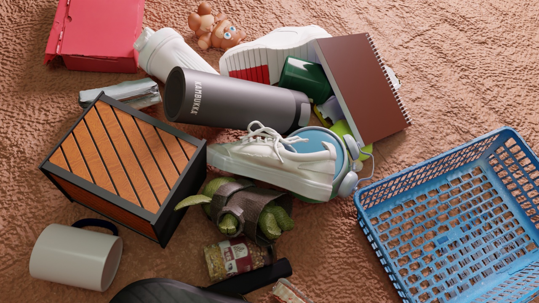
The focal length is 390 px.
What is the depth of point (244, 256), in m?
0.572
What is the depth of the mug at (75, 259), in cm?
56.9
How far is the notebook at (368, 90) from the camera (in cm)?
73.7
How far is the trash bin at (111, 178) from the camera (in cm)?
59.0
